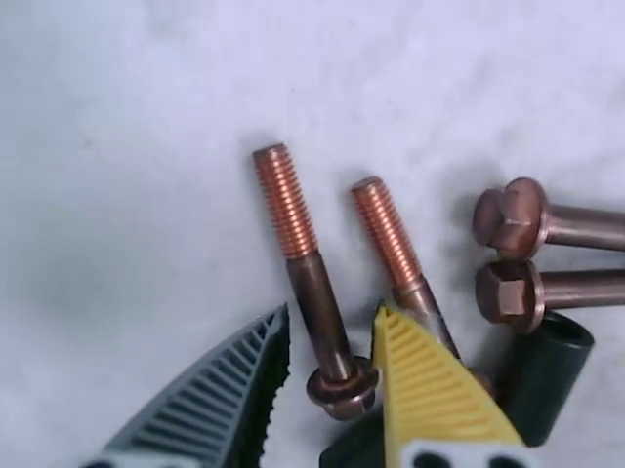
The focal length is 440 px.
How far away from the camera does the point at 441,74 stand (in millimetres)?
114

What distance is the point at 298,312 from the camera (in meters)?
0.138

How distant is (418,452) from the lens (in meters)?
0.079

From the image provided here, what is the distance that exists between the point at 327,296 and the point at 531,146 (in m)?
0.069

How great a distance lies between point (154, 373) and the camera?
0.485 ft

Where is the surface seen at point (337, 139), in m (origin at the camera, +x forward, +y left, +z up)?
(0.121, -0.006, 0.026)

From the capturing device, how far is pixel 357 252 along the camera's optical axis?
131 millimetres

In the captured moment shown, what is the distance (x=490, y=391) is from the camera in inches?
5.32

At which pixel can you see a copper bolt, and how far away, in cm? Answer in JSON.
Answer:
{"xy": [304, 264], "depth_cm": 12.3}

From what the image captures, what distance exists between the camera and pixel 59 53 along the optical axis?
0.115 metres

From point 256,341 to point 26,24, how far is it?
101 mm

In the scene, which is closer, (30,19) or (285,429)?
(30,19)

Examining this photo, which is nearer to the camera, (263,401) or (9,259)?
(263,401)

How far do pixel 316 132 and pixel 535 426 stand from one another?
10.4 cm

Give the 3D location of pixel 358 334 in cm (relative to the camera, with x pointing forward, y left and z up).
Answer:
(14.1, -1.4, -3.2)

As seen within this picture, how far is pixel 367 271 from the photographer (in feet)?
0.438

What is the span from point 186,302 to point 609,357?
136mm
